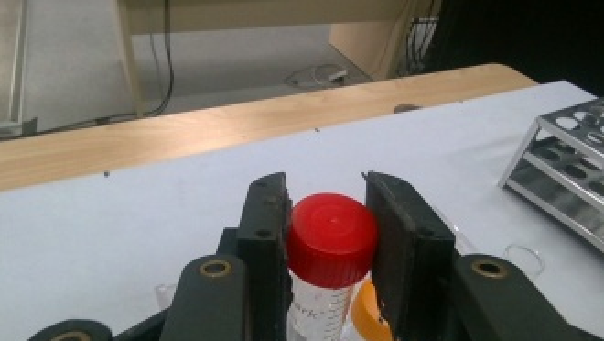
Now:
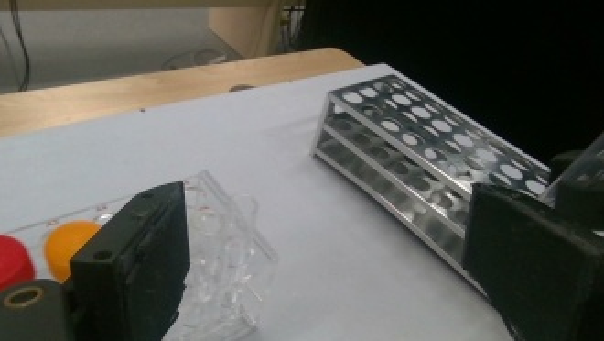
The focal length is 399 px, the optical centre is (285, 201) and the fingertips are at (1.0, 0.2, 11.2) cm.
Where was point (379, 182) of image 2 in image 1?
[598, 223]
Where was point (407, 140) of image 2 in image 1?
out of view
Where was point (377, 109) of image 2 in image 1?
[603, 137]
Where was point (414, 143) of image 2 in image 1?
out of view
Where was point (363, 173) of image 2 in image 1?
[575, 211]
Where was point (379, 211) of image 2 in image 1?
[594, 257]
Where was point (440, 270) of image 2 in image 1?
out of view
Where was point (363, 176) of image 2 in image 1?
[575, 215]
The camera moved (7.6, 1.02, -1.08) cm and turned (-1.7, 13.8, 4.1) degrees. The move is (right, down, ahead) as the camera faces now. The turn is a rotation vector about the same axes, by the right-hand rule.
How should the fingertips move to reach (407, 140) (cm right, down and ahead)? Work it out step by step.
In image 1: out of view, so can't triangulate
Depth ≈ 33.1 cm
Right of the camera = (x - centre x) * depth / focal length = (407 - 285) * 33.1 / 399 = 10.1 cm
Down from the camera = (y - centre y) * depth / focal length = (140 - 201) * 33.1 / 399 = -5.1 cm
From the fingertips = (right, down, depth) - fingertips = (10.1, -5.1, 33.1) - (1.0, 0.2, 11.2) = (9.1, -5.3, 21.9) cm
If I closed now, would that point be between the fingertips? no
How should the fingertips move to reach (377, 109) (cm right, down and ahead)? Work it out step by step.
In image 1: (603, 137)
Lens distortion: small
Without the rotation = (603, 137) rotated by (1.7, -13.8, -4.1) degrees = (465, 118)
Parallax in x = 465 - 377 = 88 px
Pixels from centre = 465 - 285 = 180 px
Depth = (focal length * move right - pixels from centre * move ahead) / parallax = (399 * 7.6 - 180 * (-1.08)) / 88 = (3032.4 - (-194.4)) / 88 = 3226.8 / 88 = 36.7 cm
Right of the camera = (x - centre x) * depth / focal length = (377 - 285) * 36.7 / 399 = 8.5 cm
Down from the camera = (y - centre y) * depth / focal length = (109 - 201) * 36.7 / 399 = -8.5 cm
From the fingertips = (right, down, depth) - fingertips = (8.5, -8.5, 36.7) - (1.0, 0.2, 11.2) = (7.5, -8.7, 25.5) cm
If I closed now, would that point be between the fingertips? no
